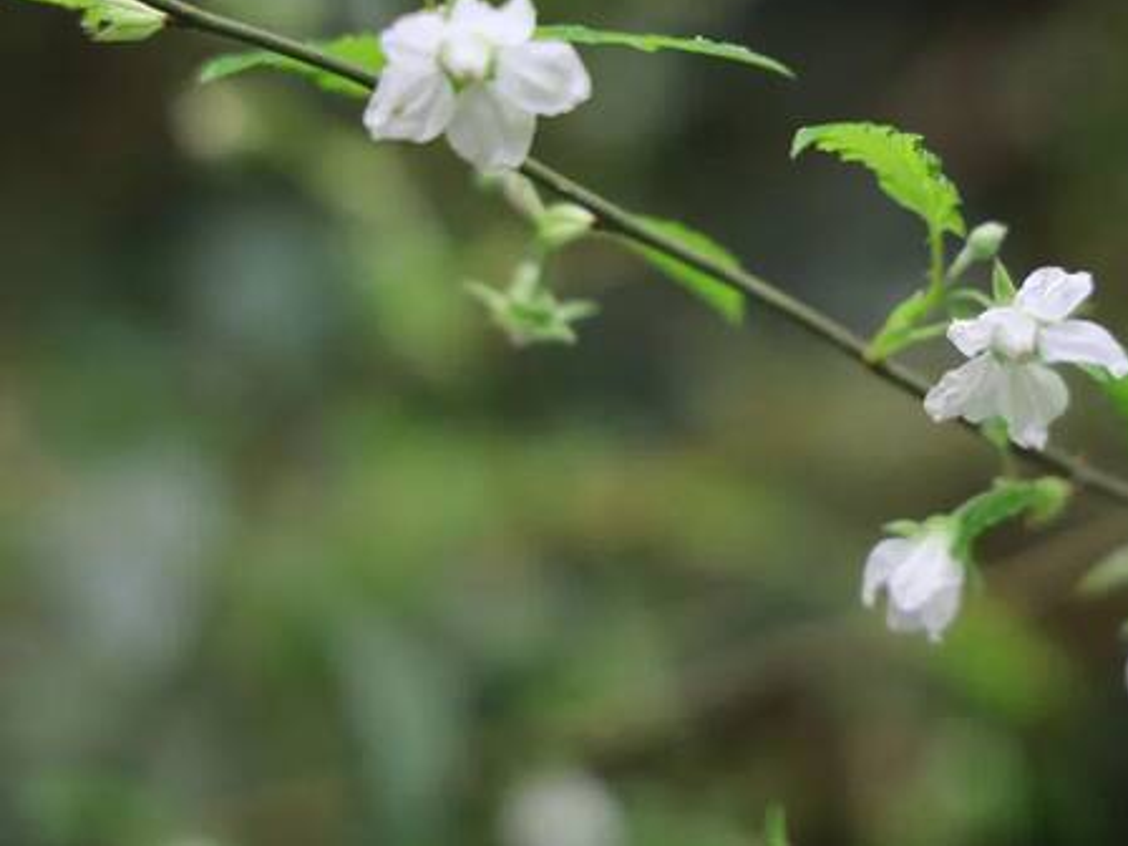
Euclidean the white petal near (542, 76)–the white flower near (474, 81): 0.4 inches.
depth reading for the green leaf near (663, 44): 16.7 inches.
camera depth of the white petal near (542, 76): 17.1 inches.
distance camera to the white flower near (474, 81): 17.1 inches.
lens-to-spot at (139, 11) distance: 17.3 inches.
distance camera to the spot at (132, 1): 17.4 inches.
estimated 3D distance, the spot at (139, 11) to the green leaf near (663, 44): 3.0 inches.
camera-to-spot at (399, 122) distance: 17.0 inches.
